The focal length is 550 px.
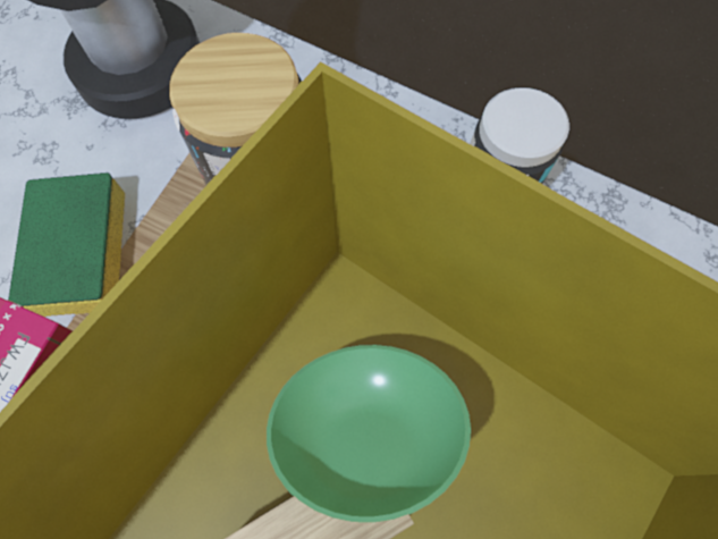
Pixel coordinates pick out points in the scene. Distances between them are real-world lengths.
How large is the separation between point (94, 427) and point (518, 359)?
28.1cm

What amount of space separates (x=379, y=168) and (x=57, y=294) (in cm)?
27.8

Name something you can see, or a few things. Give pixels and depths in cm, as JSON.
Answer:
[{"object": "bowl", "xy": [368, 434], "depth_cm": 36.3}, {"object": "sponge", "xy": [68, 243], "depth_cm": 43.0}]

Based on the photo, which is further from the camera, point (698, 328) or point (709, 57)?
point (709, 57)

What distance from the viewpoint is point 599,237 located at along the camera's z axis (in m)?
0.24

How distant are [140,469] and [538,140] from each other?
0.34 m

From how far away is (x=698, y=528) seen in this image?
0.34 m

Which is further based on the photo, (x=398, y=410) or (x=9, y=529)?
(x=398, y=410)

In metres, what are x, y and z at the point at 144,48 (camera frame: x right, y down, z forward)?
(-0.190, -0.196, 0.478)

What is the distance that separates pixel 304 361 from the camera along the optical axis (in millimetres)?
430

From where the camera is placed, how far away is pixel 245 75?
343mm

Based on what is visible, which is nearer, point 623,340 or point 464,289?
point 623,340

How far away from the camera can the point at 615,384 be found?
1.122 ft

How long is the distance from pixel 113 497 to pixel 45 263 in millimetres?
193

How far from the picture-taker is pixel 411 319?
17.43 inches

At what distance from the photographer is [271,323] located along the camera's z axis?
42.3 cm

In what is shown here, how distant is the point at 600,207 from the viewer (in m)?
0.48

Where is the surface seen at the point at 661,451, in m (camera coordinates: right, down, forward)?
(0.198, 0.119, 0.381)
